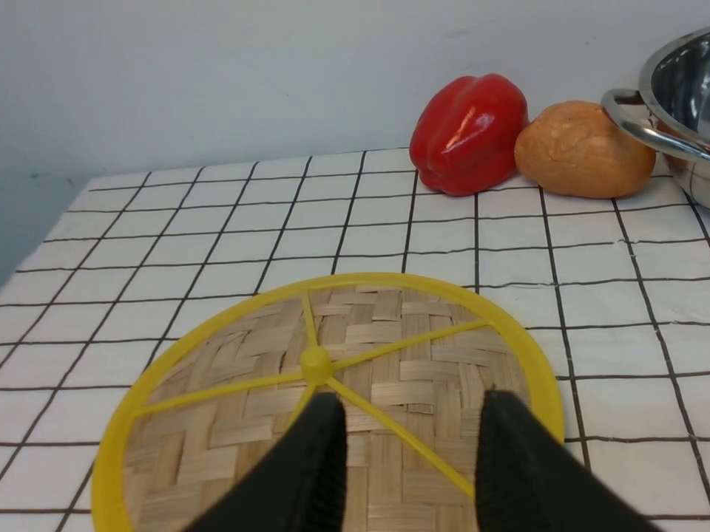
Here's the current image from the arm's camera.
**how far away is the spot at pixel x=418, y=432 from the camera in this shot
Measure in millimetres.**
281 millimetres

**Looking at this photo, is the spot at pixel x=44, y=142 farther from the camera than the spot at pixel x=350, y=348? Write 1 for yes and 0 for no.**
1

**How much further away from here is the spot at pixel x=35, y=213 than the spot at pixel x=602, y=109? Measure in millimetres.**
190 millimetres

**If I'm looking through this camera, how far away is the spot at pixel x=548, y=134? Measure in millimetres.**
416 millimetres

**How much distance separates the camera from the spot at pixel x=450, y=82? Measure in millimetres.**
503 millimetres

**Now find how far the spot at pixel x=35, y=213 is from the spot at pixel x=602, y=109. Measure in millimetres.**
472 millimetres

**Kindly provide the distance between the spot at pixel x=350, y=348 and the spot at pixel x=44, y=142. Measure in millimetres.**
363 millimetres

